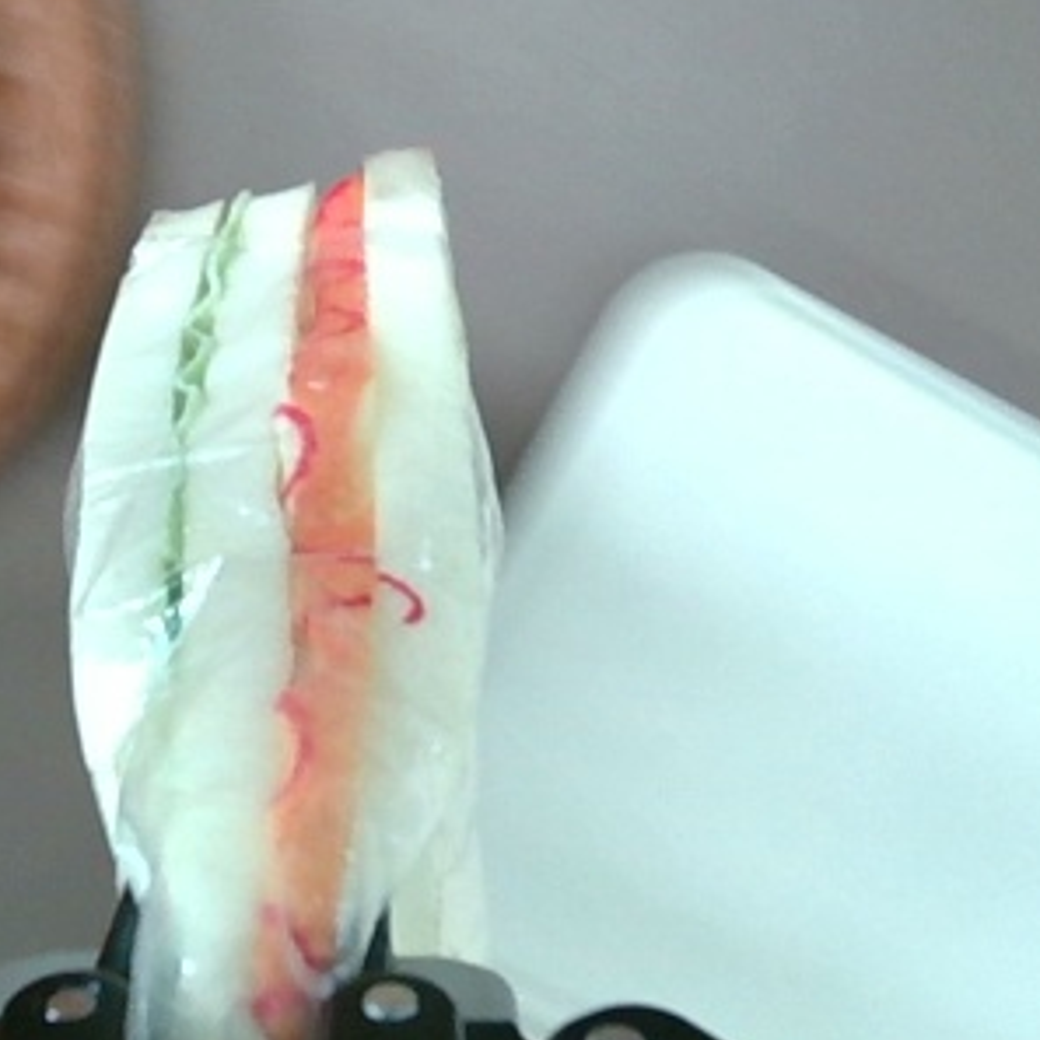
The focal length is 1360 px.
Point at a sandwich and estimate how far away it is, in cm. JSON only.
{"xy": [281, 656], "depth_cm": 14.2}
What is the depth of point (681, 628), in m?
0.442
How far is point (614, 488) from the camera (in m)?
0.433
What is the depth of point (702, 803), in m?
0.453
